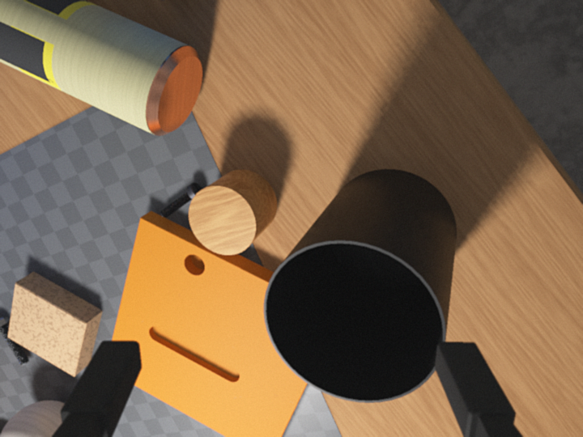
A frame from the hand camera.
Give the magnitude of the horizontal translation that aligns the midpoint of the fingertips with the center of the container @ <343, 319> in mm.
Around 54 mm

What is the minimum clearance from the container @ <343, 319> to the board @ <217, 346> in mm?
Around 24 mm

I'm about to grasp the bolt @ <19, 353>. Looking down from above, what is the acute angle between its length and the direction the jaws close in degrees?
Around 63°

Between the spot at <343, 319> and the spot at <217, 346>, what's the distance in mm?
Around 122 mm

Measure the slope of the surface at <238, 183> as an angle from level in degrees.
Around 90°

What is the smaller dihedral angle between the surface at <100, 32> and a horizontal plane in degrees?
Around 47°

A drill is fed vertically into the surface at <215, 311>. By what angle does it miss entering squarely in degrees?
Around 0°

